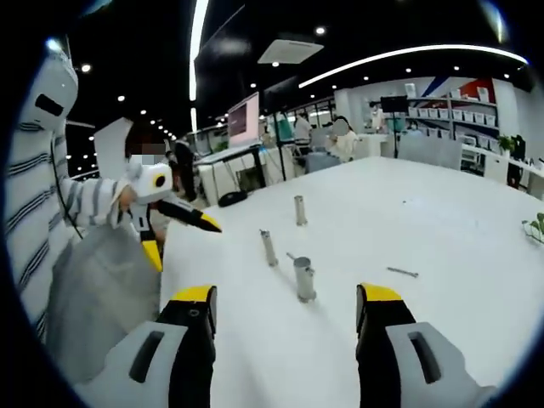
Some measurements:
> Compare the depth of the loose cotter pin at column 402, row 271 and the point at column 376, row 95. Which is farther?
the point at column 376, row 95
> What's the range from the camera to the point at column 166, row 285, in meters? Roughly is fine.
approx. 0.3 meters
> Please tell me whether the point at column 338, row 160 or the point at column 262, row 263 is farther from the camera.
the point at column 338, row 160
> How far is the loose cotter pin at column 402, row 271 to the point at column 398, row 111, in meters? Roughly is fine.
approx. 3.8 meters
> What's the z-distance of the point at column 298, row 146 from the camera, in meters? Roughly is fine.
approx. 3.3 meters
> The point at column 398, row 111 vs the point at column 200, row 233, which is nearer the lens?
the point at column 200, row 233
